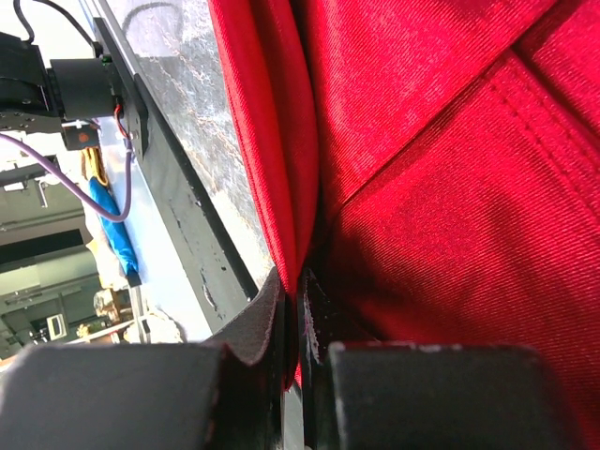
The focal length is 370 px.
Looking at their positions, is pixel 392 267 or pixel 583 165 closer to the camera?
pixel 583 165

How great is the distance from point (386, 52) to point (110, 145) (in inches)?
27.36

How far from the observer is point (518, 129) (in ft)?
0.238

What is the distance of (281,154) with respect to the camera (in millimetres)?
115

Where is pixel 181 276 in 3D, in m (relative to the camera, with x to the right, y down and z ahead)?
(-0.130, 0.056, 0.407)

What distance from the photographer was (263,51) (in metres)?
0.114

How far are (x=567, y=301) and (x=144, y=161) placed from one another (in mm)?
409

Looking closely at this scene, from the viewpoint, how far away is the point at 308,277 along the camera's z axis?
13.0 cm

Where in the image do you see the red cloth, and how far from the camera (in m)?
(441,187), 0.091 m

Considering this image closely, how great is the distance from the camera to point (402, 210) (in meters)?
0.103

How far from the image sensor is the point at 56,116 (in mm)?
372

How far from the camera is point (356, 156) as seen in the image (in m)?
0.111

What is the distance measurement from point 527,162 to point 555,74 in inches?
0.65

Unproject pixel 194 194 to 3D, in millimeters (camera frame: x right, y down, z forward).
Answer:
(-84, -25, 295)

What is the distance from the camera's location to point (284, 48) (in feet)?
0.374

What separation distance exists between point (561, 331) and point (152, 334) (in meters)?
0.685

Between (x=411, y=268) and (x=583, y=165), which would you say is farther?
(x=411, y=268)
